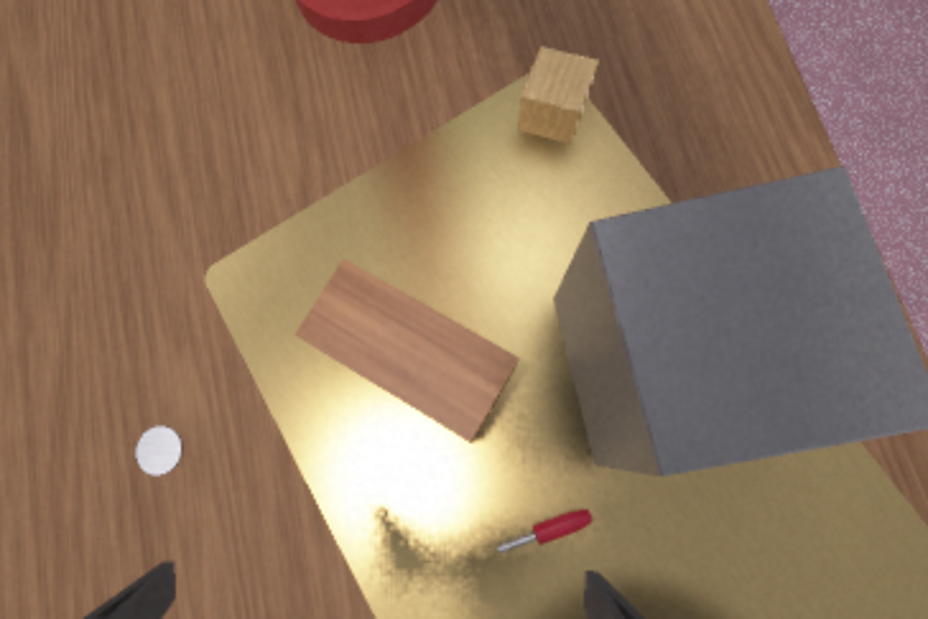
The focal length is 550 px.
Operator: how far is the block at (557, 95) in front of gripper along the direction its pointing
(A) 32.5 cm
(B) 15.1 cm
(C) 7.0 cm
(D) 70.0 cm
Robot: (B) 15.1 cm
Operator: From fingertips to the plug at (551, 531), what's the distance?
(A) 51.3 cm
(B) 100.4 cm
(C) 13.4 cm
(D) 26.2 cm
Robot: (C) 13.4 cm
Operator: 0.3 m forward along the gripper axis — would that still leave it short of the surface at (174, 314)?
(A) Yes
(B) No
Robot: (B) No
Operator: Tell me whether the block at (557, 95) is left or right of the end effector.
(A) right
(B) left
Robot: (A) right
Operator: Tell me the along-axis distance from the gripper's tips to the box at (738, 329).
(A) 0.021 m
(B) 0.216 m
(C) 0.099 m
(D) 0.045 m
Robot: (D) 0.045 m
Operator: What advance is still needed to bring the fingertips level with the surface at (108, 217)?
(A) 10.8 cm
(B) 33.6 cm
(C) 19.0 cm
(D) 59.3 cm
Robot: (C) 19.0 cm
